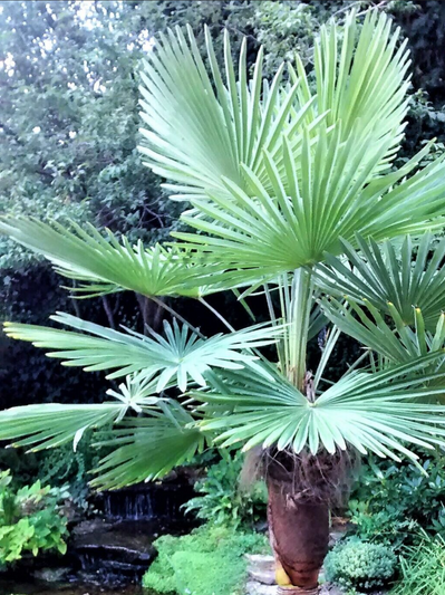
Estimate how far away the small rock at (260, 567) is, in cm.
313.5
